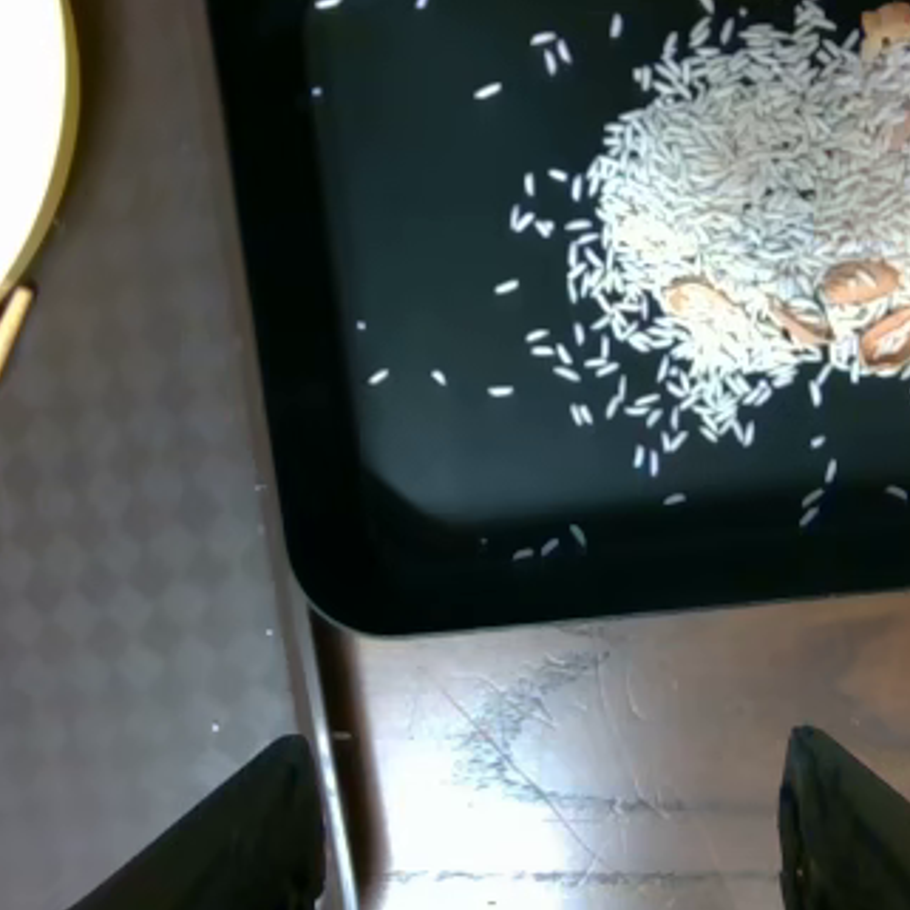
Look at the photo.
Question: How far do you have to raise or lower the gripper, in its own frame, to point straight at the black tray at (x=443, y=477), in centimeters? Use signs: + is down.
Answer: 3.8

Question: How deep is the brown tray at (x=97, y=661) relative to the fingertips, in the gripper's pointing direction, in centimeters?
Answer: 15.7

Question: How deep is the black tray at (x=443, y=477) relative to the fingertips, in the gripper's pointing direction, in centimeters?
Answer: 16.5

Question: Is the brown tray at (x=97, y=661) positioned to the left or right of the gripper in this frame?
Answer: left

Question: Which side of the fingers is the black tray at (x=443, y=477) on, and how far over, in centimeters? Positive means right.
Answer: -2.6

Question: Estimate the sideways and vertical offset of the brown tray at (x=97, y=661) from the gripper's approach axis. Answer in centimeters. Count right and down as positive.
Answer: -13.3, 9.6

